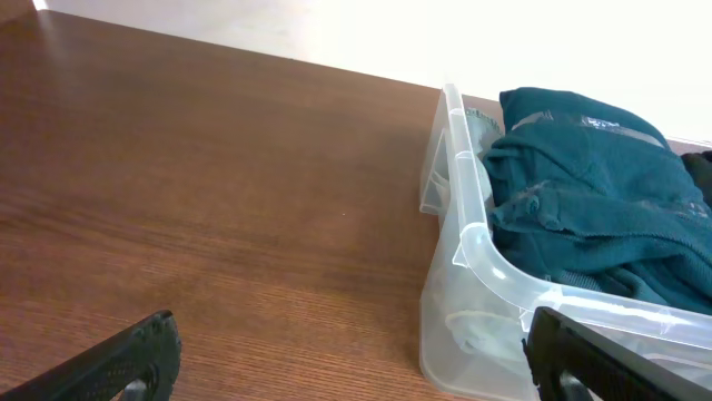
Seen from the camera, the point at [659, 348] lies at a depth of 13.8 cm.
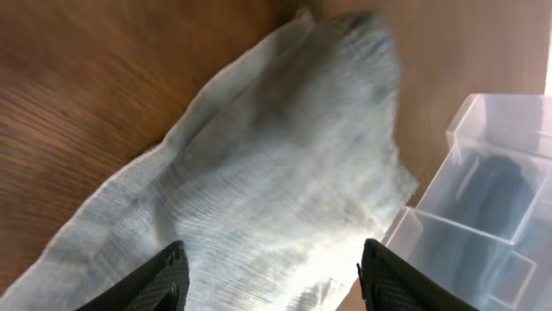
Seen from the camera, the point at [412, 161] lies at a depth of 28.4 cm.
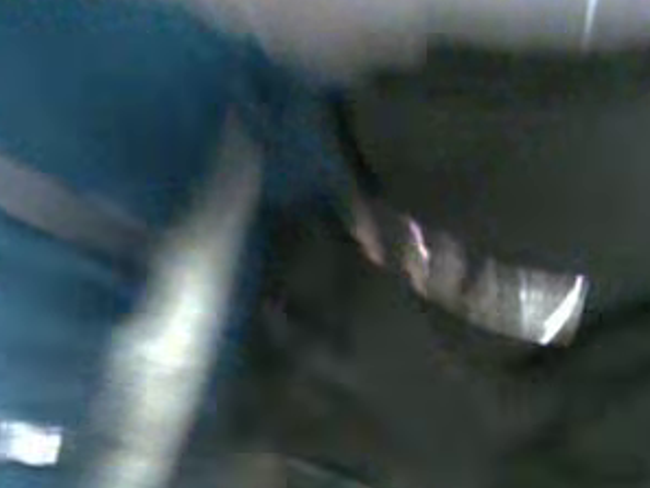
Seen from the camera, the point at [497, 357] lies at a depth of 18.0 cm.
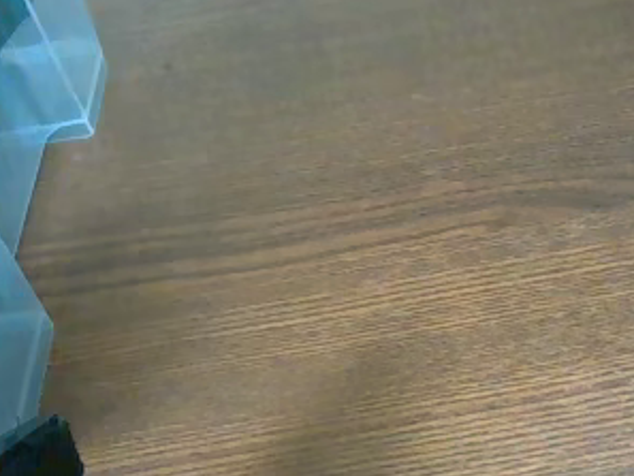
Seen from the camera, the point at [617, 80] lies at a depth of 30.4 cm.
